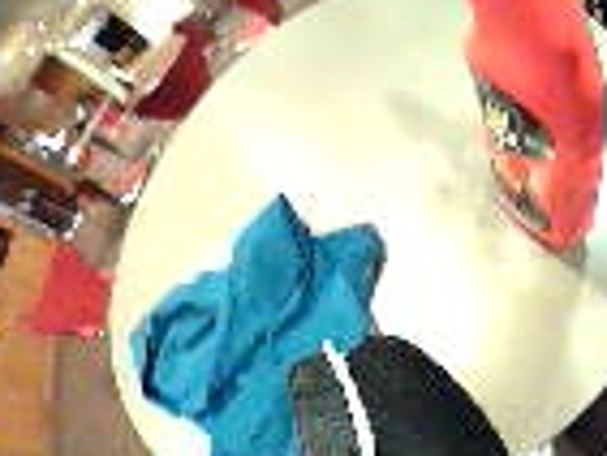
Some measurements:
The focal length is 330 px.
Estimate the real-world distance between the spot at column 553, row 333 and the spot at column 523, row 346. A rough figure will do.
21 millimetres
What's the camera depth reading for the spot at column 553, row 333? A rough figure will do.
176 millimetres
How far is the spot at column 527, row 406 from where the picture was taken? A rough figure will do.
161 millimetres
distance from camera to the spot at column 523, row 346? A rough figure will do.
184 millimetres
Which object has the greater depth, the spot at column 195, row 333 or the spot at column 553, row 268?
the spot at column 195, row 333
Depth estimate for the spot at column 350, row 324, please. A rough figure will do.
235 millimetres
